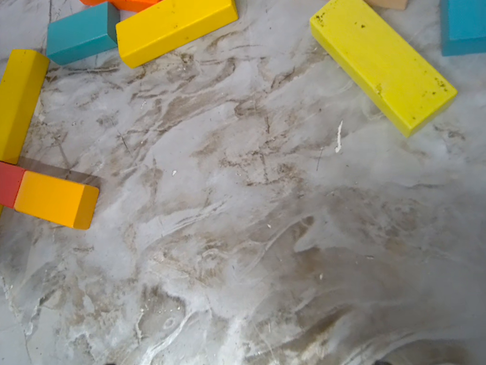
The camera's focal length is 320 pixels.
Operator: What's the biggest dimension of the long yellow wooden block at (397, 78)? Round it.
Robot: 9 centimetres.
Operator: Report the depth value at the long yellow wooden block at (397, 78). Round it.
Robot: 17 centimetres.
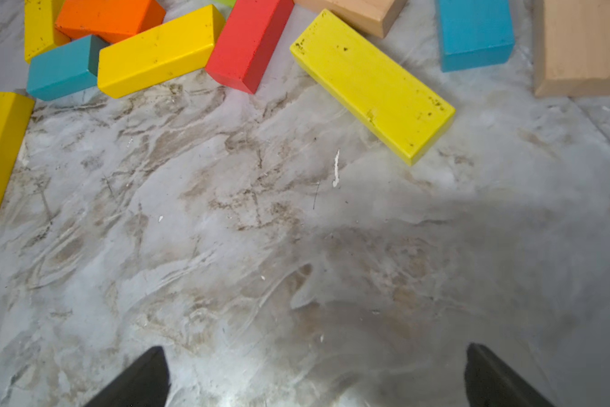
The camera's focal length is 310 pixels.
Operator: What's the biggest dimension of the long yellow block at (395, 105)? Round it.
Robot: 9 centimetres.
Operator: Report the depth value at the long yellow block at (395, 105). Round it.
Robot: 14 centimetres.
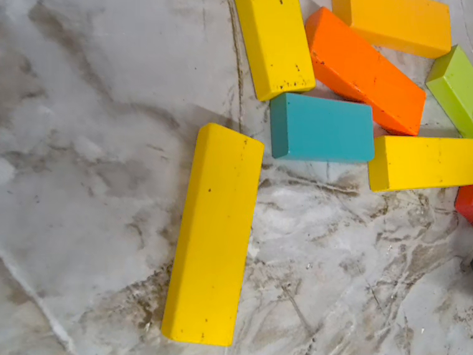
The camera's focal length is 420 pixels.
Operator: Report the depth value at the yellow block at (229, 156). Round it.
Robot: 19 centimetres.
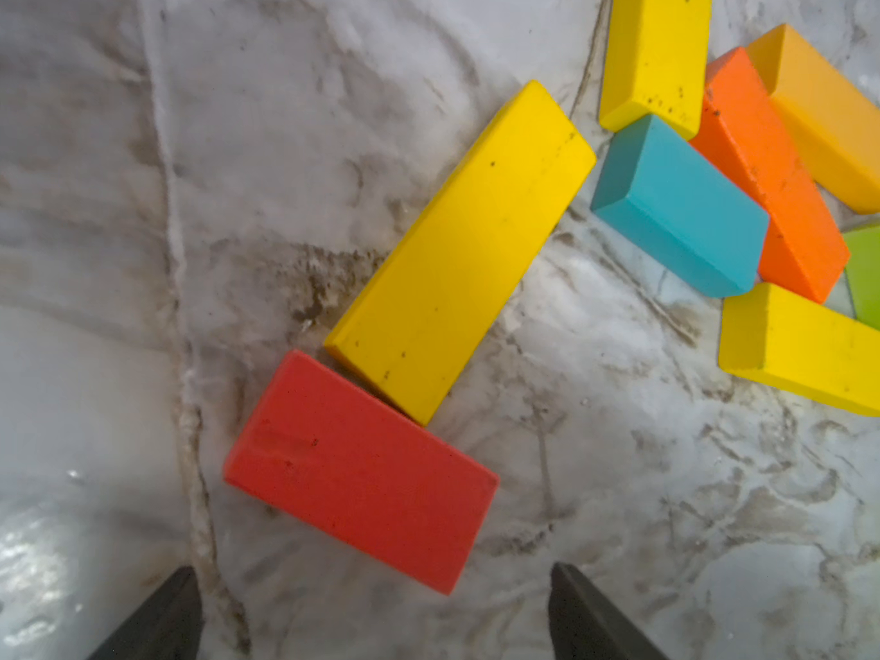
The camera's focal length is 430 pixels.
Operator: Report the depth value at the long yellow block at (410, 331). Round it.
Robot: 10 centimetres.
